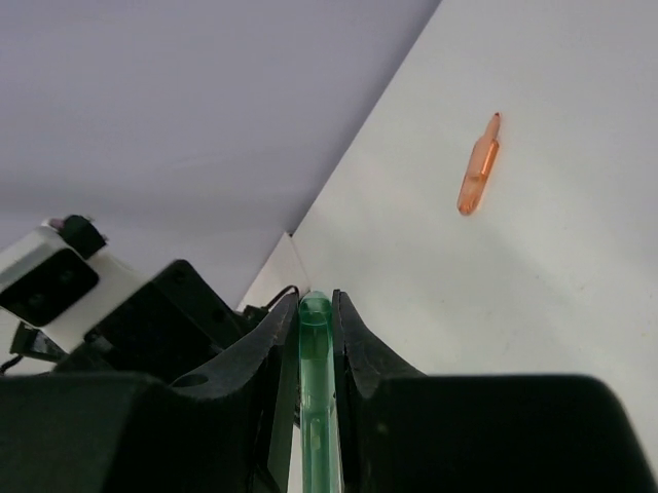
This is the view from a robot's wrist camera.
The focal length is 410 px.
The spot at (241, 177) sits 71.8 centimetres from the camera.
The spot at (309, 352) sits 14.9 centimetres from the camera.
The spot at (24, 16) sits 50.9 centimetres from the camera.
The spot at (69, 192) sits 64.8 centimetres from the camera.
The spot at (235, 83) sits 62.9 centimetres from the camera.
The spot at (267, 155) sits 70.9 centimetres from the camera.
